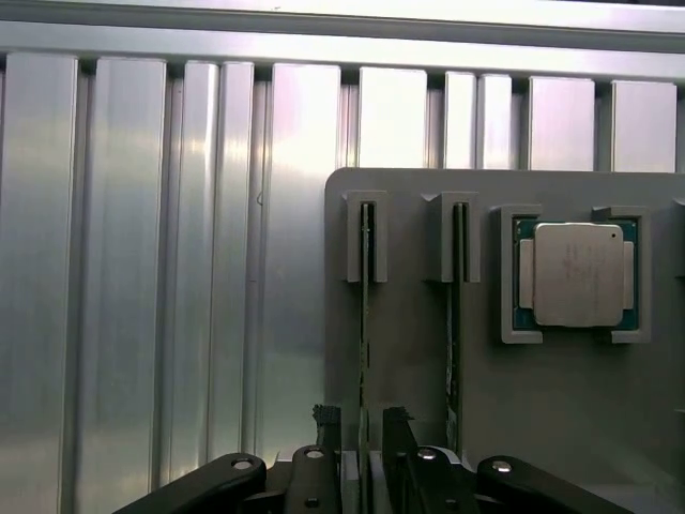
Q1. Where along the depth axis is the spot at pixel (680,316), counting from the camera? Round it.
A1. 19 centimeters

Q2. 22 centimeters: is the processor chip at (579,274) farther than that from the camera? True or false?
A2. false

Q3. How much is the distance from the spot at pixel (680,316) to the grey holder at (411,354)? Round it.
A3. 12 centimeters

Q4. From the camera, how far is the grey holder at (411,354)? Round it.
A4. 18 centimeters

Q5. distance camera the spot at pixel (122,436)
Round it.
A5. 19 centimeters

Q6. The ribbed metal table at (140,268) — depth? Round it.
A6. 19 centimeters

